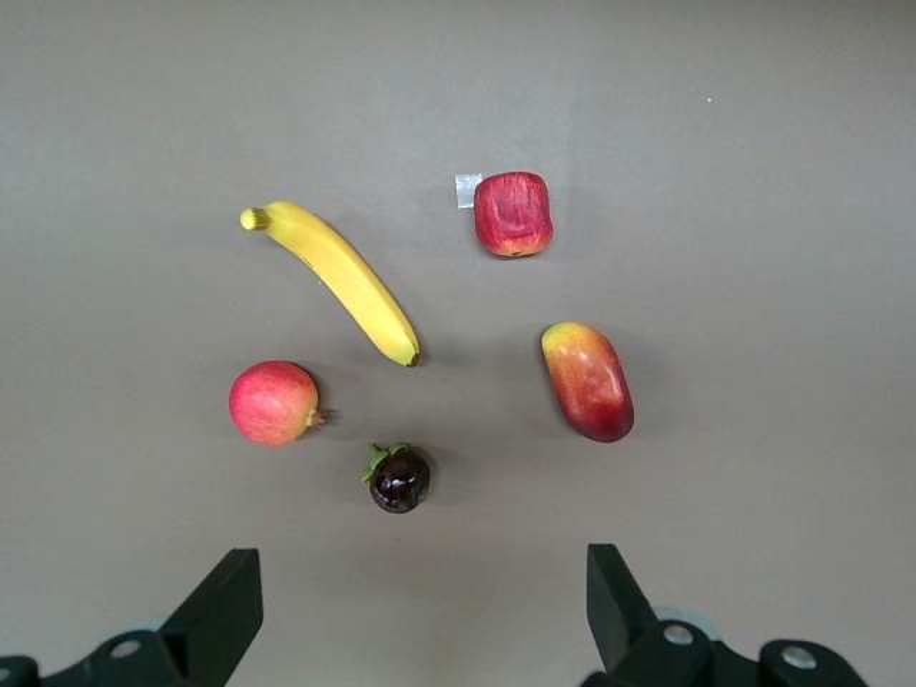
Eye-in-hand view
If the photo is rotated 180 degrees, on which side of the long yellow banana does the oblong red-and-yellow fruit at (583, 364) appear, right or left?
Left.

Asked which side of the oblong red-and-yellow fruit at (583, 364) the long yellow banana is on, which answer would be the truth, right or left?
Left.

